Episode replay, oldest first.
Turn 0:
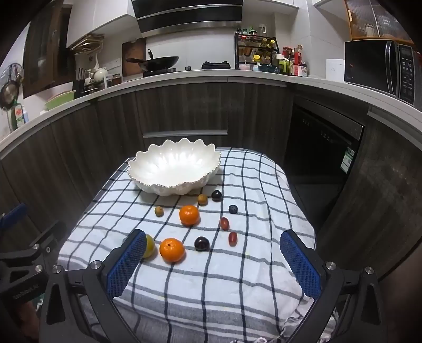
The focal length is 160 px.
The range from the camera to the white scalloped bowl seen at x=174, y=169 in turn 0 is 53.2cm.
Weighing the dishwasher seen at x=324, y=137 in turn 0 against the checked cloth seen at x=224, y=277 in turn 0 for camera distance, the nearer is the checked cloth.
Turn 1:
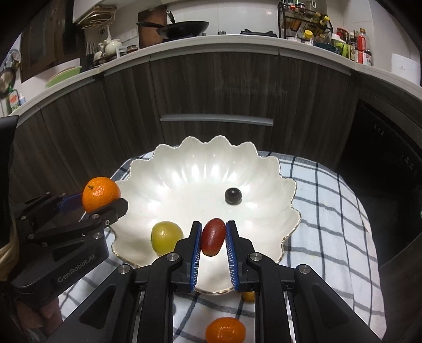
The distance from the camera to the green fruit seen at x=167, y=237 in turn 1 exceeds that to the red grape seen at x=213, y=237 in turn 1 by 8.6cm.
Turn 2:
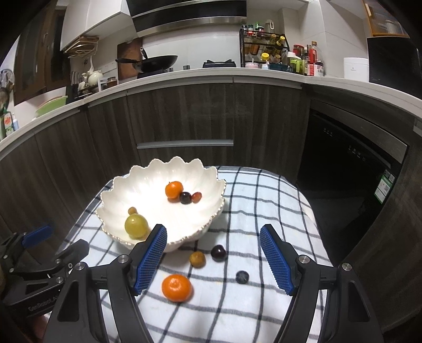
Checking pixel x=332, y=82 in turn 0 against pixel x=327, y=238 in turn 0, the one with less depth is pixel x=332, y=82 in turn 0.
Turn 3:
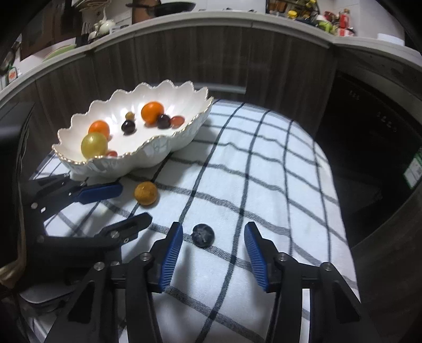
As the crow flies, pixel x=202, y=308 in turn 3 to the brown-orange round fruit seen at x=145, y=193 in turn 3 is 12.7cm.
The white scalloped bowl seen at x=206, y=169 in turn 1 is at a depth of 32.7cm.
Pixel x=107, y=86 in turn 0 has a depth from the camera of 114.4cm.
